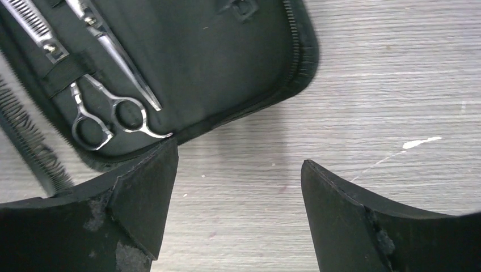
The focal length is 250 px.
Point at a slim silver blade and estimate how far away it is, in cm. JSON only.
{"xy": [49, 42], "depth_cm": 16.7}
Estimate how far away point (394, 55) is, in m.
0.168
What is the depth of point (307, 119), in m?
0.182
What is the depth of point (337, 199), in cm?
9.2
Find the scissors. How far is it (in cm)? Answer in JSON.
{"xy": [115, 100], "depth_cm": 17.5}
